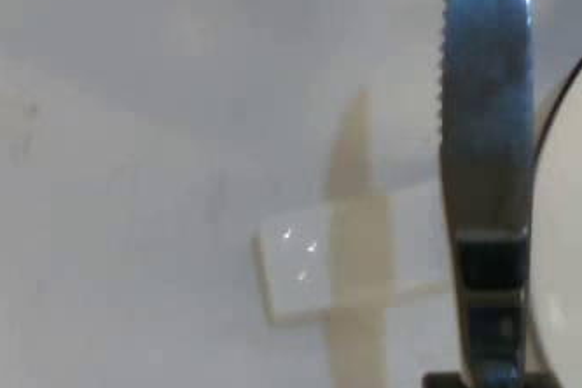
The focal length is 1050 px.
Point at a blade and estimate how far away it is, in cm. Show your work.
Position in the image: (486, 151)
Endpoints: (443, 121), (532, 121)
Span in the image = 532 - 443 = 89 px
Physical span ~ 1.3 cm
Distance = focal length * physical span / span in the image = 1050 * 1.3 / 89 = 15.3 cm
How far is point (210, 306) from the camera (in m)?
0.325
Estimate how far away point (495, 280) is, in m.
0.159
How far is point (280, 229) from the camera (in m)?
0.311
